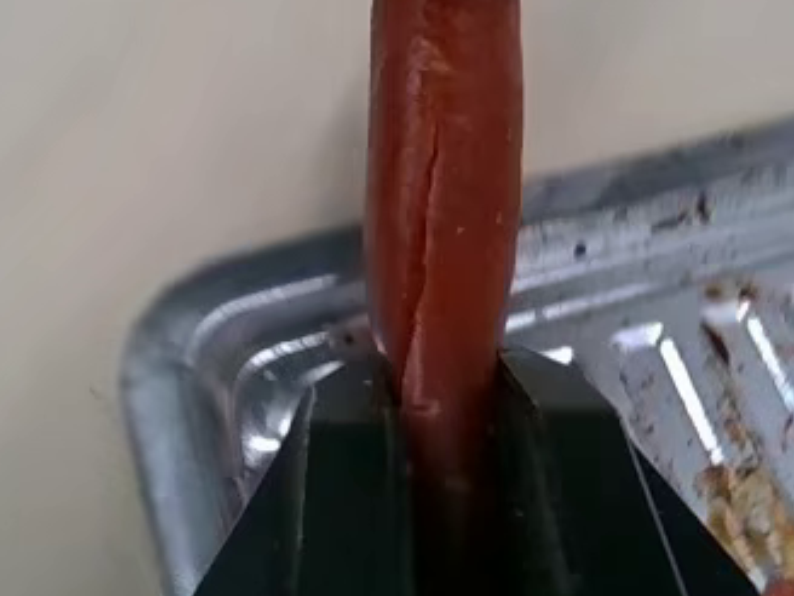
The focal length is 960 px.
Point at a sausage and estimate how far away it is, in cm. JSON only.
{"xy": [446, 83], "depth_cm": 8.7}
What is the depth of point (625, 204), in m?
0.126
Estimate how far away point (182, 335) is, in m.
0.113
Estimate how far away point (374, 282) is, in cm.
8.7
